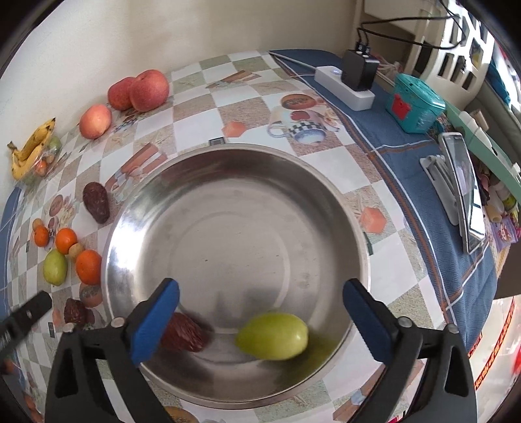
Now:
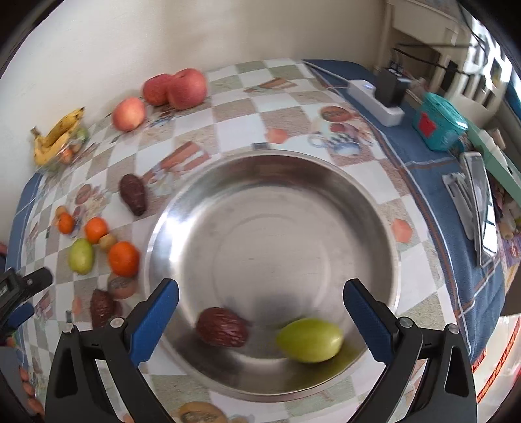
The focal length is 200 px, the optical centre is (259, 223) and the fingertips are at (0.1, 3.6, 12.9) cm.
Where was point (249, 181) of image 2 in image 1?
[203, 179]
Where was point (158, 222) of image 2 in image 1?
[115, 228]
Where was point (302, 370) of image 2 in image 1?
[268, 372]
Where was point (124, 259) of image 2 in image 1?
[88, 268]
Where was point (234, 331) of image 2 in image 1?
[192, 336]
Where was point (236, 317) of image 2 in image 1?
[192, 321]
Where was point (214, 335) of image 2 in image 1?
[174, 341]
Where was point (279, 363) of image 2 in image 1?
[242, 366]
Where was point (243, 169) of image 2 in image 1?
[196, 167]
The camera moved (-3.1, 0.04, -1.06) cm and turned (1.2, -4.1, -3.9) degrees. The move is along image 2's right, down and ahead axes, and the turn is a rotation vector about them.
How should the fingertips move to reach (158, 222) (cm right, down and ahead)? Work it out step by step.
In image 1: (115, 228)
Lens distortion: too large to triangulate
Depth ≈ 18.2 cm
Right of the camera ≈ -10.1 cm
Down from the camera ≈ -0.2 cm
From the fingertips = (right, down, depth) − fingertips = (-10.1, -0.2, 18.2) − (0.1, 3.6, 12.9) = (-10.2, -3.8, 5.3) cm
If I closed now, would that point be between the fingertips? no
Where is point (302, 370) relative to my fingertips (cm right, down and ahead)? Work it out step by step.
In image 1: (268, 372)
Lens distortion: too large to triangulate
Depth ≈ 13.6 cm
Right of the camera ≈ 3.8 cm
Down from the camera ≈ 12.7 cm
From the fingertips = (right, down, depth) − fingertips = (3.8, 12.7, 13.6) − (0.1, 3.6, 12.9) = (3.7, 9.1, 0.7) cm
If I closed now, would that point be between the fingertips? no
